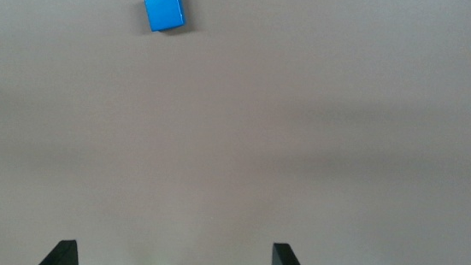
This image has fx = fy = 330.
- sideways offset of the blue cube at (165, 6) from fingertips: left: 3.7 centimetres
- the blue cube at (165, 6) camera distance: 47.7 centimetres
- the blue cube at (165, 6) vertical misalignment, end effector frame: up: 20.0 centimetres
